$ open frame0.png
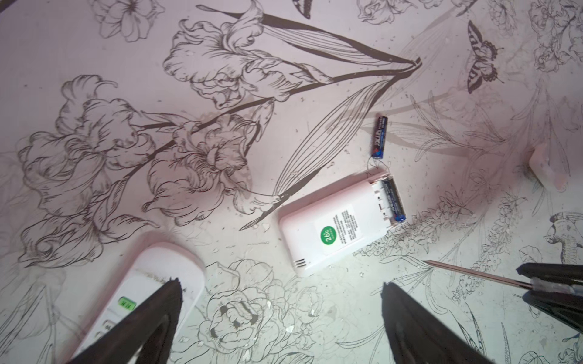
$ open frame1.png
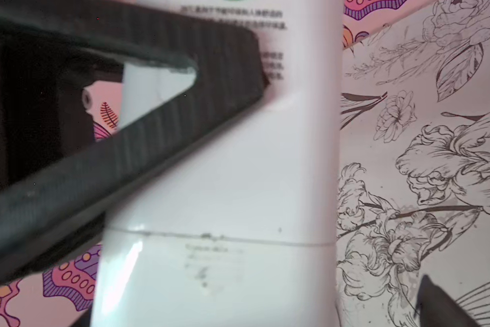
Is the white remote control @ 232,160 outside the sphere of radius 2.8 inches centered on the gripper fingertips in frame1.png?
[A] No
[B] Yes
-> A
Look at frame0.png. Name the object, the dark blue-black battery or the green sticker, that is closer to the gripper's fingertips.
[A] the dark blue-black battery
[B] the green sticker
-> B
